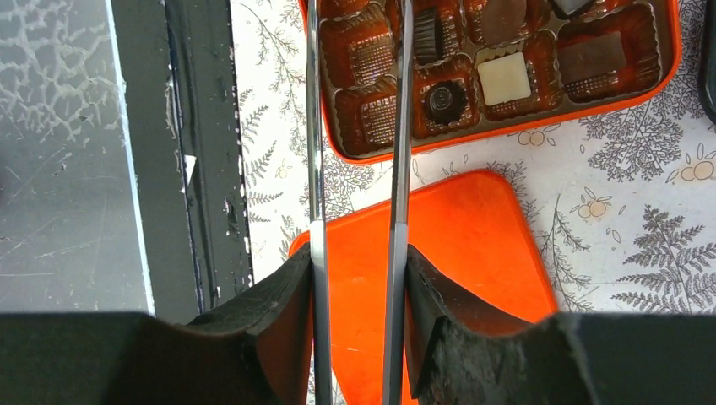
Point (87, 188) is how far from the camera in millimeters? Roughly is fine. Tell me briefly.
That's 371 millimeters.
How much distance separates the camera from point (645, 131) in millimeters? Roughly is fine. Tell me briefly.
224 millimeters from the camera.
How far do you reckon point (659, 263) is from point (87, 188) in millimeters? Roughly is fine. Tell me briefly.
About 498 millimeters apart.
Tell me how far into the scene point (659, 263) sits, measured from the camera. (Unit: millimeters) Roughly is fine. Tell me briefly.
Looks like 234 millimeters.
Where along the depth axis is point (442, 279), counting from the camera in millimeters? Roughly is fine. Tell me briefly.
About 103 millimeters.
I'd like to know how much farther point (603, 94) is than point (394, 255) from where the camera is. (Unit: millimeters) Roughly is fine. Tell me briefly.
90 millimeters, approximately.
